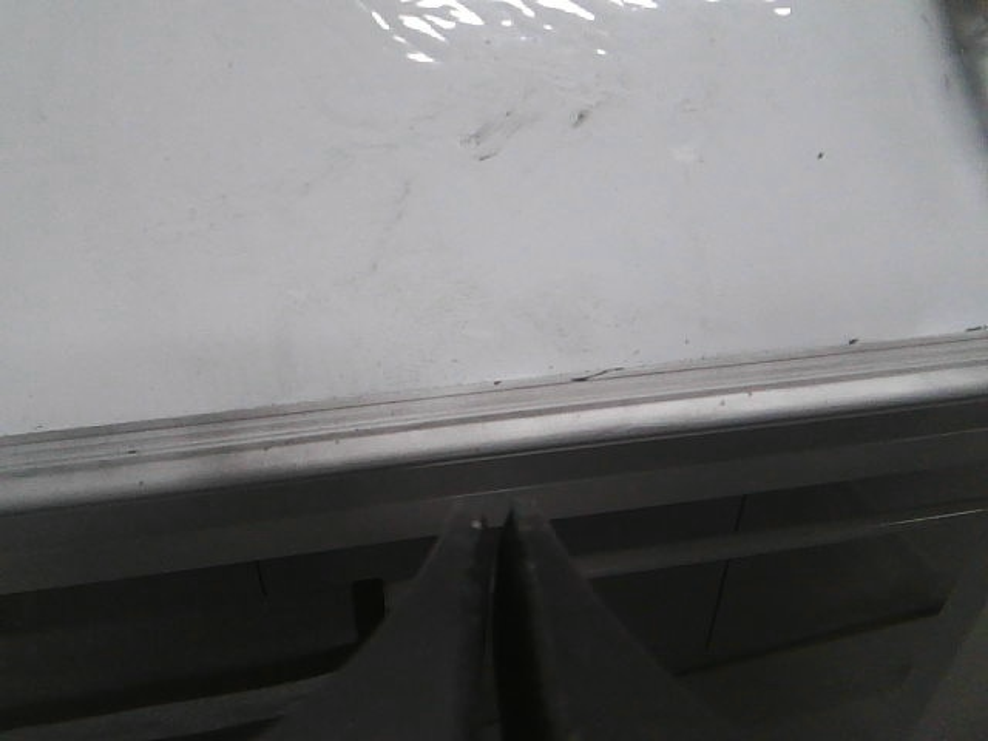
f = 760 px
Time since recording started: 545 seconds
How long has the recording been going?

545 seconds

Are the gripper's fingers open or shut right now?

Closed, or very nearly

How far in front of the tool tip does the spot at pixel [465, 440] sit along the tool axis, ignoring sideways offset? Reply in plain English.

The fingertips would draw even with the spot at pixel [465, 440] after a forward move of 7.8 centimetres.

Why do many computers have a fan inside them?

The fan moves air over hot parts to keep them from overheating.

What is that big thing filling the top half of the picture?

A glossy white board or panel

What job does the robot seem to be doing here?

Unclear, possibly wiping a white surface

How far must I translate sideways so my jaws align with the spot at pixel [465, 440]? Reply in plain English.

Measured sideways from the fingers, the position of the spot at pixel [465, 440] is 0.6 centimetres left.

